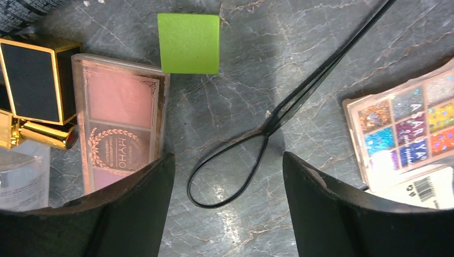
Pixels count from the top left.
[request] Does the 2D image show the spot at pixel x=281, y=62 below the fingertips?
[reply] No.
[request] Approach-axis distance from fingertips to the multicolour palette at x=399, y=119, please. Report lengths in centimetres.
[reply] Close to 1.0 centimetres.
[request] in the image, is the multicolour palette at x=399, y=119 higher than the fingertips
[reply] Yes.
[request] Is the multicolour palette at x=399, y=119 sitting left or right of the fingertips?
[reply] Right, judging by the image.
